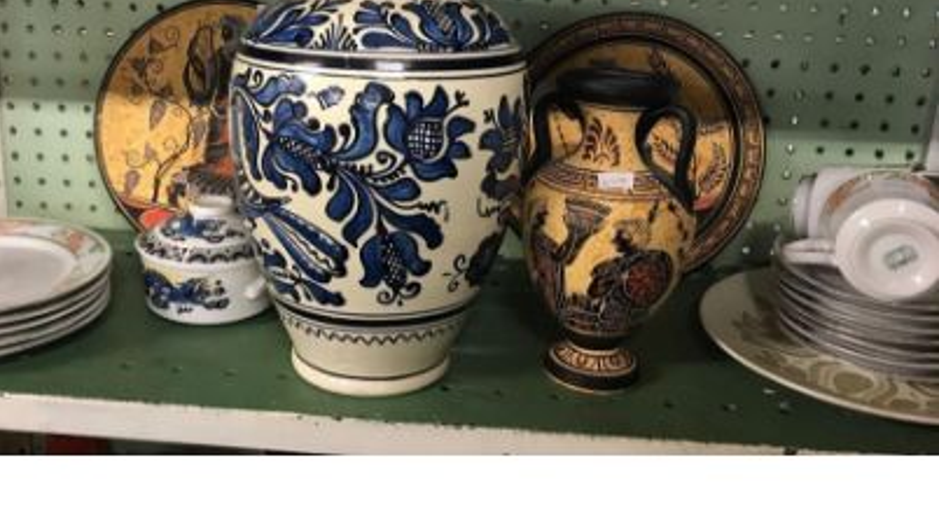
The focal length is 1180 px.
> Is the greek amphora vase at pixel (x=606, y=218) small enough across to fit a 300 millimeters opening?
yes
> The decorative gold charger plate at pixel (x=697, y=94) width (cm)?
23.9 centimeters wide.
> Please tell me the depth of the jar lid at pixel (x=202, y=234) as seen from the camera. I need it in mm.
I'd say 1010 millimeters.
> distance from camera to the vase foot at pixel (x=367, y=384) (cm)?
The vase foot at pixel (x=367, y=384) sits about 90.8 centimeters away.
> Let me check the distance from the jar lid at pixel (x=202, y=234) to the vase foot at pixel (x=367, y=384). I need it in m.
Best guess: 0.208 meters.
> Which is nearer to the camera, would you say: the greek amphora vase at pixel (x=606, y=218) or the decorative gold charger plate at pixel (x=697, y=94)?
The greek amphora vase, by the look of it.
